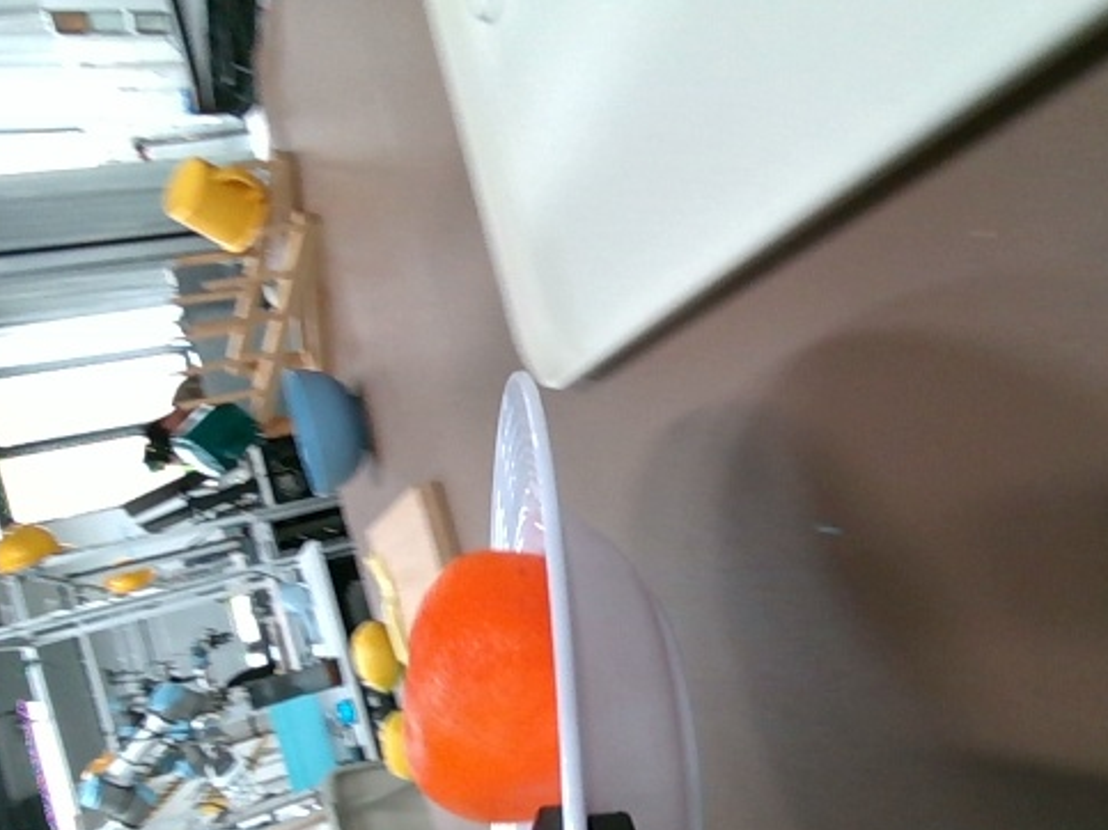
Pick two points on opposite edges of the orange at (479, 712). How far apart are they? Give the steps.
Real span ~ 6.6 cm
Edges: (475, 553), (483, 819)
Span in pixels = sqrt((483 - 475)**2 + (819 - 553)**2) = 266 px
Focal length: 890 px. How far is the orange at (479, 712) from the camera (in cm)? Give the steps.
Distance = focal length * real span / span in pixels = 890 * 6.6 / 266 = 22.1 cm
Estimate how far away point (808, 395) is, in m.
0.245
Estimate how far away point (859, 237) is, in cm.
21.2
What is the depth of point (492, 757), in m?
0.206
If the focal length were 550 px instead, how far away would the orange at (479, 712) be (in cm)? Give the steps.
Distance = focal length * real span / span in pixels = 550 * 6.6 / 266 = 13.6 cm
